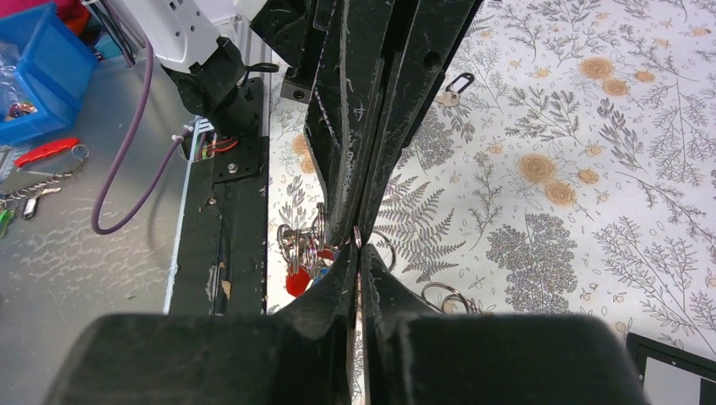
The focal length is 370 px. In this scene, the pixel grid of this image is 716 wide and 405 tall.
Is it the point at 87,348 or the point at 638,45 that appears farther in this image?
the point at 638,45

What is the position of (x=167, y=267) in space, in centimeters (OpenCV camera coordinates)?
(-24.9, 7.9, 46.6)

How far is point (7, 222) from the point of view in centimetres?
57.2

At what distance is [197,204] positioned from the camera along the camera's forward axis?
19.91 inches

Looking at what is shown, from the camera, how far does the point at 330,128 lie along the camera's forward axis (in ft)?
0.541

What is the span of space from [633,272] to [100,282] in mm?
624

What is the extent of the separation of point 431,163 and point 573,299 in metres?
0.217

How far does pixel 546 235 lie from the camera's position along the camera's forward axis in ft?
1.273

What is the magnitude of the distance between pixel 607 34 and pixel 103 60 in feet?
3.009

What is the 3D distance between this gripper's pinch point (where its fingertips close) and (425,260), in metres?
0.267

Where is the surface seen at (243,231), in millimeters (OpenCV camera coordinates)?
(-152, 32, 471)

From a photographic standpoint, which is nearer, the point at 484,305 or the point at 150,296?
the point at 484,305

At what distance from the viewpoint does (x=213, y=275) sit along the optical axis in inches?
17.55

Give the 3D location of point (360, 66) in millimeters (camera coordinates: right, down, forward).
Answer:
(0, -55, 142)

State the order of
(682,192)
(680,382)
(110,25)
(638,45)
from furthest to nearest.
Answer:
(110,25), (638,45), (682,192), (680,382)

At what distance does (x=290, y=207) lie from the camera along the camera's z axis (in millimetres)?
474

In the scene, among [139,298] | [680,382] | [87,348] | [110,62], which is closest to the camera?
[87,348]

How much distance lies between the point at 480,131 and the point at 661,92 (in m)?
0.221

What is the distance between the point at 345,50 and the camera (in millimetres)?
141

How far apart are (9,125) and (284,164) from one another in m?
0.508

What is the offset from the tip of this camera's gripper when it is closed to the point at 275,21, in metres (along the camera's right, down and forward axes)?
(-0.062, -0.153, 0.115)

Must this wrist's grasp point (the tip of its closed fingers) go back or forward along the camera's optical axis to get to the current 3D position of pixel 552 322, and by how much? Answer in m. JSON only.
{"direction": "back", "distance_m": 0.116}

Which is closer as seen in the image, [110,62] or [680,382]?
[680,382]

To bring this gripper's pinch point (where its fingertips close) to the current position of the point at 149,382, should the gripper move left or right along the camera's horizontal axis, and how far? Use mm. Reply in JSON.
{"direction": "left", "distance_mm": 17}

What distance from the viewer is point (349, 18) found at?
0.456 feet

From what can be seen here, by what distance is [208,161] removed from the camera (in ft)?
1.779

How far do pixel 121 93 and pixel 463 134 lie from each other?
24.95 inches
